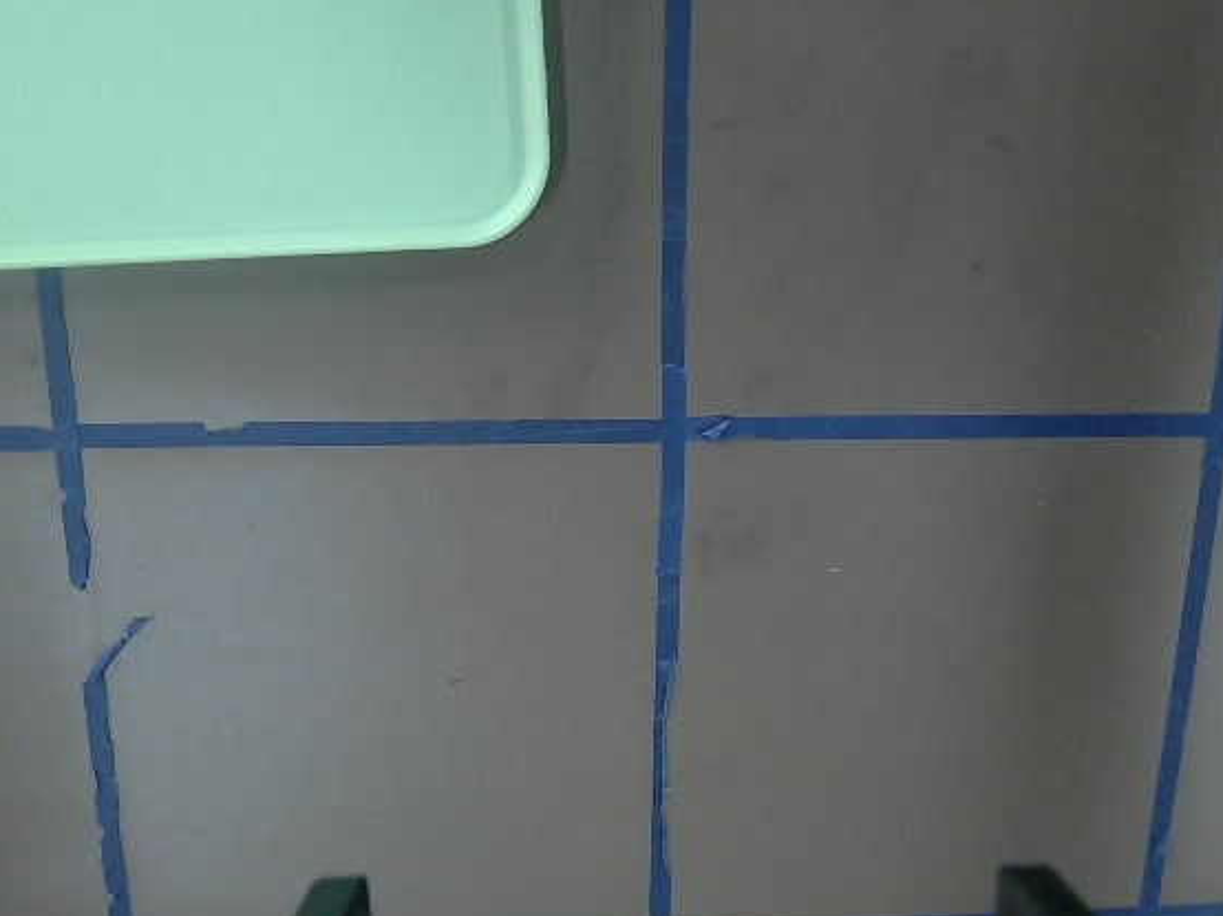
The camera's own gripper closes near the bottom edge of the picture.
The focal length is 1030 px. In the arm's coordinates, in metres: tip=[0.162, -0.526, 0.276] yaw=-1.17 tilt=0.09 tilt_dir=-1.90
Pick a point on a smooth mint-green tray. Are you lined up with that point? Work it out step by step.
Smooth mint-green tray: at (73, 126)
Where the gripper would land: (587, 556)
Error right in the picture ≈ -0.187 m
Error up in the picture ≈ 0.172 m
Picture right, in the arm's axes = (cos(yaw), sin(yaw)) = (cos(-1.17), sin(-1.17)) = (0.390, -0.921)
Picture up, in the arm's axes = (-sin(yaw), cos(yaw)) = (0.921, 0.390)
Move = error right × picture right + error up × picture up = -0.187 × (0.390, -0.921) + 0.172 × (0.921, 0.390) = (0.085, 0.239) m
Goal = tip + move = (0.162, -0.526) + (0.085, 0.239) = (0.247, -0.287) m
Distance to move = √(0.085² + 0.239²) = 0.254 m
Lined up (within 0.02 m)? 0.254 ≥ 0.02, so no
